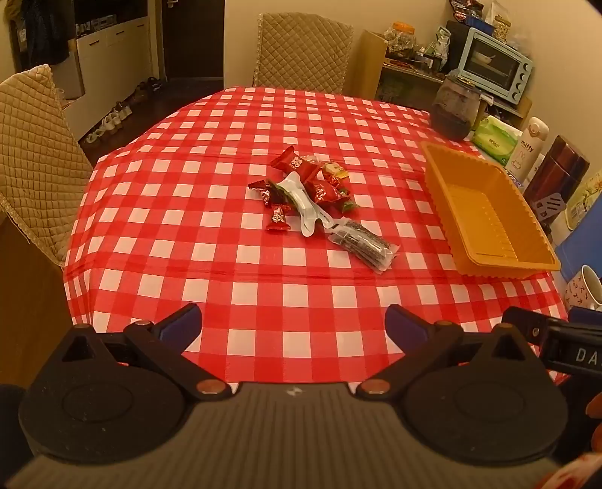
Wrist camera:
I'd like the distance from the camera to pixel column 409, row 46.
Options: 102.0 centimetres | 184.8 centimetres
102.0 centimetres

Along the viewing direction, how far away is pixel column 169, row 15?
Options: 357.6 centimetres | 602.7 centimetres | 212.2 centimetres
212.2 centimetres

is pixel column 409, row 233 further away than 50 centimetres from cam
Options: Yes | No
No

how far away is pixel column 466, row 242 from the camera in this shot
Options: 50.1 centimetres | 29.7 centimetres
29.7 centimetres

